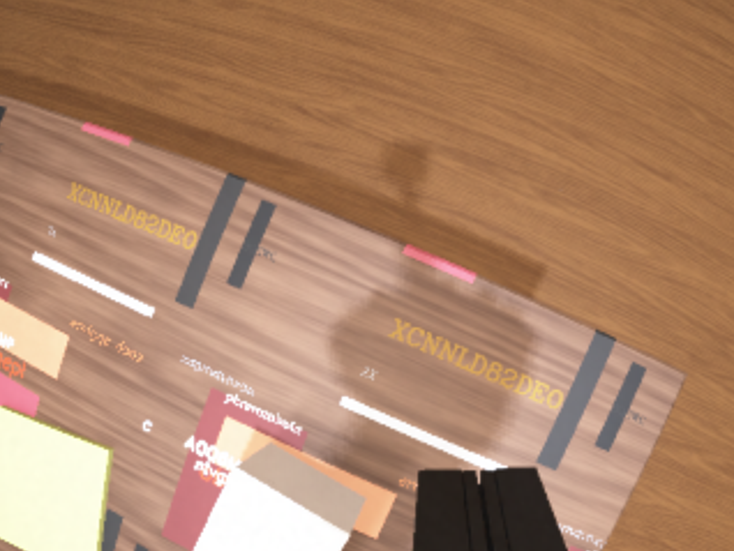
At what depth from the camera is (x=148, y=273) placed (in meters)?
0.35

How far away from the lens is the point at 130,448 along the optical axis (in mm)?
349

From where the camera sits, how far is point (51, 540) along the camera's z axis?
34.6cm

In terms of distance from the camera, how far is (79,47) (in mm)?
1206

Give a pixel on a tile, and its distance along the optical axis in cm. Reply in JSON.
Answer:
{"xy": [49, 492], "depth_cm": 34.8}

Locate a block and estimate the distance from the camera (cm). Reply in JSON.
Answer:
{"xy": [275, 533], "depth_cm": 26.9}

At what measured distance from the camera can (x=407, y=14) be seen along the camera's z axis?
1.11 m

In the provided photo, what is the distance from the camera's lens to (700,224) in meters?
1.01

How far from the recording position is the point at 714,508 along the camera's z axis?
0.96m
